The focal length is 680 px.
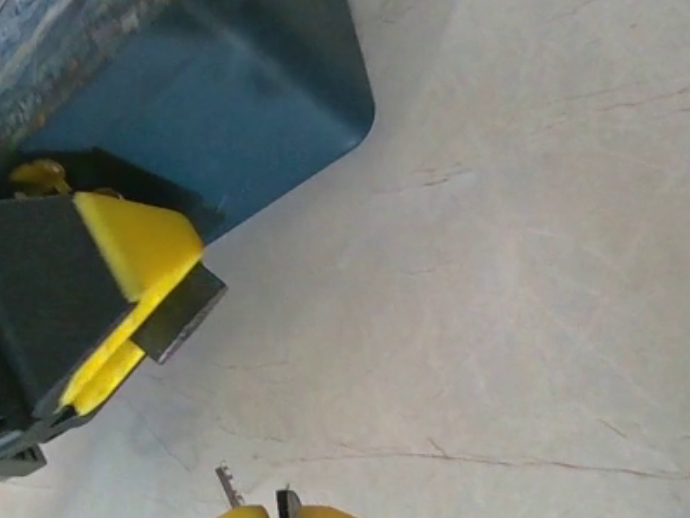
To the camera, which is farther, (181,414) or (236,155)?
(181,414)

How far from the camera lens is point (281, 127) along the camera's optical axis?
0.691 feet

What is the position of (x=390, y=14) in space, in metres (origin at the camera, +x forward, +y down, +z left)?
(0.241, -0.084, -0.015)

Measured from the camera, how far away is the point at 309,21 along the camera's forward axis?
0.665ft

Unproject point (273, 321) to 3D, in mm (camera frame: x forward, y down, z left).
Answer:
(243, 22, 26)

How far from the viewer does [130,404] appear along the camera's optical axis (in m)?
0.290

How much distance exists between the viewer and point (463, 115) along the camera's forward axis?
210mm

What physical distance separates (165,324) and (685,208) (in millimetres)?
138

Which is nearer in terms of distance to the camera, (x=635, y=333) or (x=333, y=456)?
(x=635, y=333)

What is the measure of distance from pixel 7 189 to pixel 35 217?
3.5 cm

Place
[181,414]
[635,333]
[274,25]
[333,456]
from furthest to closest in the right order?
[181,414], [333,456], [274,25], [635,333]

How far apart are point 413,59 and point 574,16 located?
53mm

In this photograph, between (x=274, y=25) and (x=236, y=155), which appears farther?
(x=236, y=155)

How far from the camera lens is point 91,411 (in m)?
0.202

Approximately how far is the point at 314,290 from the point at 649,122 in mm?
112

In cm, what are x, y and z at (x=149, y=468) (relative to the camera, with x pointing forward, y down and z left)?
(27.1, 8.7, 8.1)

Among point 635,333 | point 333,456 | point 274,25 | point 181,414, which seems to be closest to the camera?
point 635,333

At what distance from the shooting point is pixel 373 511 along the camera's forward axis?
7.73 inches

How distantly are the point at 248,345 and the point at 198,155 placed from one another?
75 mm

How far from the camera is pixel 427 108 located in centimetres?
22.0

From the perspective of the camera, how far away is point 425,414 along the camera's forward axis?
19.3 centimetres

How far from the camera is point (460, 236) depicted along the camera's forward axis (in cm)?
20.0

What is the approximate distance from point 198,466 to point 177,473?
1.3 centimetres
